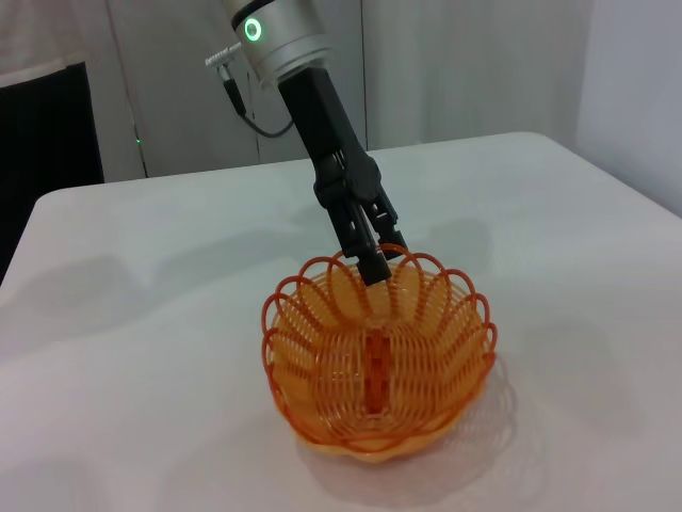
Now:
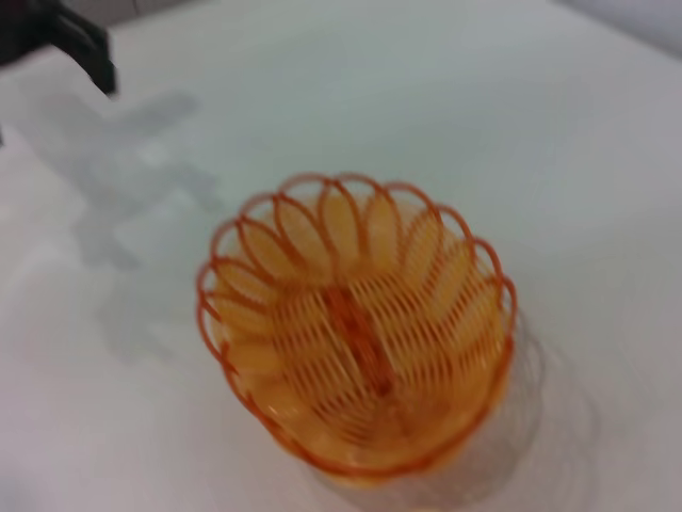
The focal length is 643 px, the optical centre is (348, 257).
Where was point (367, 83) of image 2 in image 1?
[474, 257]
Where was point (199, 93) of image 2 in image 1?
[314, 236]
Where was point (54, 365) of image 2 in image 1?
[127, 471]
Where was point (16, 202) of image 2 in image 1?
[127, 302]
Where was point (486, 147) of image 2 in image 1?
[591, 343]
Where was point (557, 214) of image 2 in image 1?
[665, 429]
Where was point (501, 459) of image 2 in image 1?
out of view
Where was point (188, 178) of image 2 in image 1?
hidden
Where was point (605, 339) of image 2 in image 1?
out of view
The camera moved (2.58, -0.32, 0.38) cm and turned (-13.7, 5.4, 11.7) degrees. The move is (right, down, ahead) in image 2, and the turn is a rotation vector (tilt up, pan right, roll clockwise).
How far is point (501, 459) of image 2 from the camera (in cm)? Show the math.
In image 1: out of view, so can't triangulate
Estimated depth ~ 29.6 cm
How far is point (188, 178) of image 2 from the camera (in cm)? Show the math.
In image 1: hidden, so can't triangulate
Estimated depth ~ 48.7 cm
